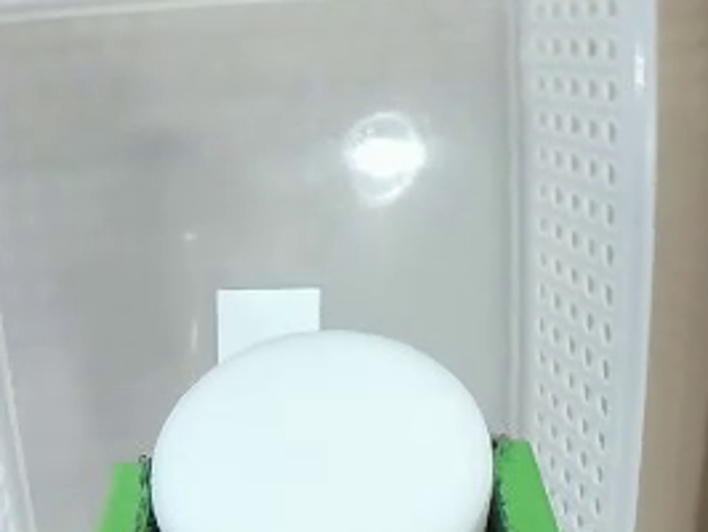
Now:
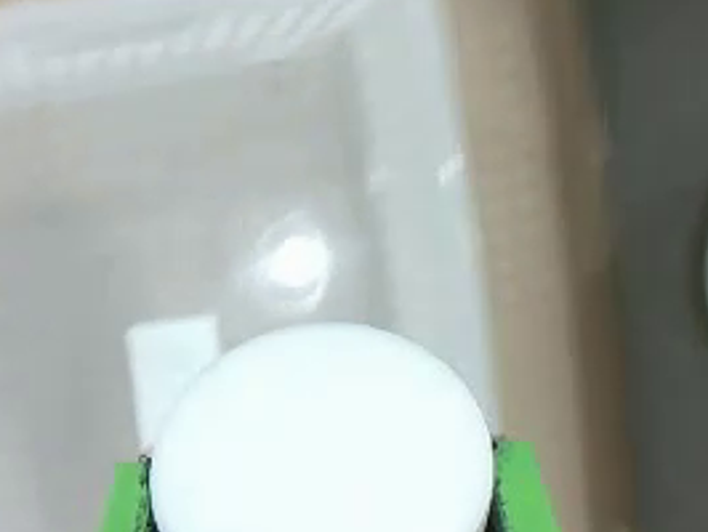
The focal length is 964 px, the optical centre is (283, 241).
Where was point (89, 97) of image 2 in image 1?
[201, 8]
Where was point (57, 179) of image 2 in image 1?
[152, 103]
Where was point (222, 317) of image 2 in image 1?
[328, 286]
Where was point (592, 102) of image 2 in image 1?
out of view
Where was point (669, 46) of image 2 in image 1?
out of view
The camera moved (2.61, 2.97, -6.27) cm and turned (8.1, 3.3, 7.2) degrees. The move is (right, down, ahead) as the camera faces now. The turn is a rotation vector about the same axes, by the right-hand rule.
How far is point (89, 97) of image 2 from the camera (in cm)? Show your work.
In image 1: (201, 8)
Lens distortion: small
Corrected for the turn = (201, 8) rotated by (-8.1, -3.3, -7.2) degrees = (128, 162)
Parallax in y = 162 − 97 = 65 px
Pixels from centre = 162 − 241 = -79 px
Depth = (focal length × move down − pixels from centre × move ahead) ÷ parallax = (964 × 2.97 − (-79) × (-6.27)) ÷ 65 = (2863.08 − 495.33) ÷ 65 = 2367.75 ÷ 65 = 36.4 cm
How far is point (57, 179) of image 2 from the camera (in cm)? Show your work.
In image 1: (152, 103)
Lens distortion: small
Corrected for the turn = (152, 103) rotated by (-8.1, -3.3, -7.2) degrees = (89, 260)
Parallax in y = 260 − 179 = 81 px
Pixels from centre = 260 − 241 = 19 px
Depth = (focal length × move down − pixels from centre × move ahead) ÷ parallax = (964 × 2.97 − 19 × (-6.27)) ÷ 81 = (2863.08 − (-119.13)) ÷ 81 = 2982.21 ÷ 81 = 36.8 cm
